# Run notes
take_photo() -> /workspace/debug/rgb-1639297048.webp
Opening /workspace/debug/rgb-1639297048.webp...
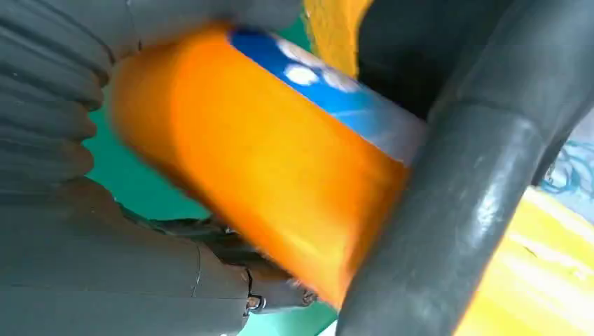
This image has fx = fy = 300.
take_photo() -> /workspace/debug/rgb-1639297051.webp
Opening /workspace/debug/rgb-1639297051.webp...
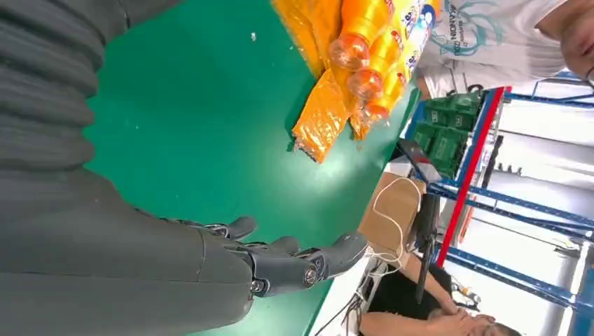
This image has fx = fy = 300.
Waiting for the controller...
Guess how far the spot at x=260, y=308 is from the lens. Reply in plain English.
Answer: The spot at x=260, y=308 sits about 21.2 inches away.
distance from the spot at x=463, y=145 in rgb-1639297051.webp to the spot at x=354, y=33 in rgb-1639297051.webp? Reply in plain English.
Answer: 103.7 inches
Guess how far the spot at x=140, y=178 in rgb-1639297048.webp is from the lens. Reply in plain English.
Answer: Somewhere near 9.5 inches.
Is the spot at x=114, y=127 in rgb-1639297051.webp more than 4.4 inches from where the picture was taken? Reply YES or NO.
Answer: YES
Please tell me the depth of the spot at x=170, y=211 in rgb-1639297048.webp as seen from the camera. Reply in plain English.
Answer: 10.7 inches.
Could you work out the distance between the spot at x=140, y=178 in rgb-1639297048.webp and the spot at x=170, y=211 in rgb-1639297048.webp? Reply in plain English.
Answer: About 1.8 inches, straight-line.
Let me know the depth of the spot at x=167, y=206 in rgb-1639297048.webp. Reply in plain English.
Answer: Maybe 10.5 inches.
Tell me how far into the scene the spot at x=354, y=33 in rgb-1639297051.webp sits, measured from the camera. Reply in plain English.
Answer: It's 16.8 inches away.
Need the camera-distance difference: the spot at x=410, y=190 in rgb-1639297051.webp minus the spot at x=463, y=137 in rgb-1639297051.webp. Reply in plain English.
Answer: Approximately -72.3 inches.
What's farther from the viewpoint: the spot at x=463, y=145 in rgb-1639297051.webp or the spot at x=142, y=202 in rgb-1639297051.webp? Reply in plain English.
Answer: That's the spot at x=463, y=145 in rgb-1639297051.webp.
